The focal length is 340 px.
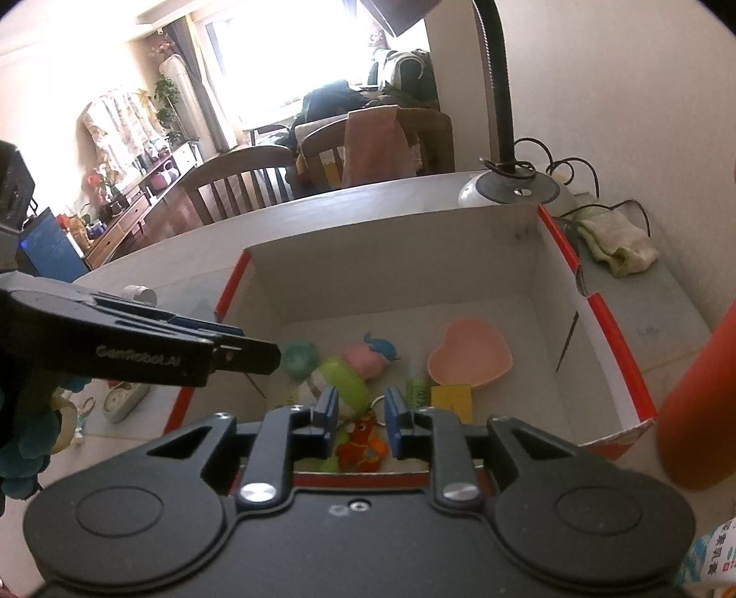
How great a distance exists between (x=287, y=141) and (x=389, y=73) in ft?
2.683

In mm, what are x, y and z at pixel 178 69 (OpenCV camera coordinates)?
(-2378, -3171, 3096)

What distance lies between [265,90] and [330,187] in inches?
156.55

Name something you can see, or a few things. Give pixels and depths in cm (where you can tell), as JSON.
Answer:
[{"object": "red-edged cardboard box", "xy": [396, 267], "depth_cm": 31.7}, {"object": "blue whale", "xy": [381, 349], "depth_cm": 28.7}, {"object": "red water bottle", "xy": [699, 400]}, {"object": "orange keychain toy", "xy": [361, 444], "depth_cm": 24.1}, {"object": "yellow block", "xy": [453, 400], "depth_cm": 23.4}, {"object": "cloth", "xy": [617, 239], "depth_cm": 33.5}]

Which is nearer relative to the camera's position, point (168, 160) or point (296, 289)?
point (296, 289)

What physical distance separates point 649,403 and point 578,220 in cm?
33.7

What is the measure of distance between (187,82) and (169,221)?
6.846 ft

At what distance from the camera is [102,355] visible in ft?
0.264

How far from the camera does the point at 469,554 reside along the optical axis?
41 millimetres

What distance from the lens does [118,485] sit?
0.048 meters

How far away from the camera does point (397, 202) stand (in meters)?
0.517

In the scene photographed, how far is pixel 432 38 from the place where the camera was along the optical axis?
1381 mm

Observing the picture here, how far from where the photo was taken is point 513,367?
275 millimetres

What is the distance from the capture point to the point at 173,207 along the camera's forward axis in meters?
3.279

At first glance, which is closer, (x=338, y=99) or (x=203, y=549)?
(x=203, y=549)

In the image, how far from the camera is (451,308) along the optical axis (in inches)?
13.28

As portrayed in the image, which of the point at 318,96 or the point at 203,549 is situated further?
the point at 318,96

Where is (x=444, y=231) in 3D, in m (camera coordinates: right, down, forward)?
(0.071, -0.072, 0.286)
